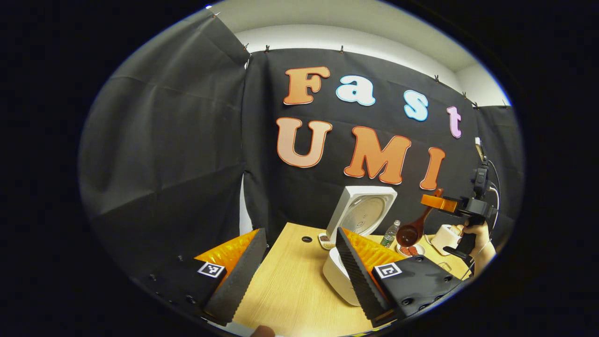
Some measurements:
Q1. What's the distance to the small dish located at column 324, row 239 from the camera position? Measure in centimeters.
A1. ~68.5 cm

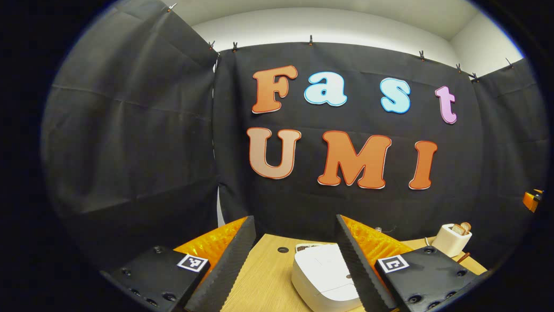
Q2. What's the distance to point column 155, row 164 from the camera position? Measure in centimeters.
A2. ~57.4 cm

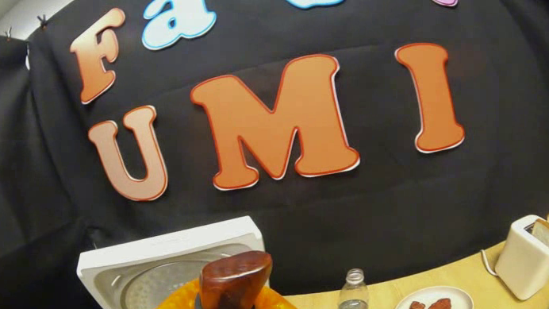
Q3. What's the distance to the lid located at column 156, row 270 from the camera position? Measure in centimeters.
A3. ~23.6 cm

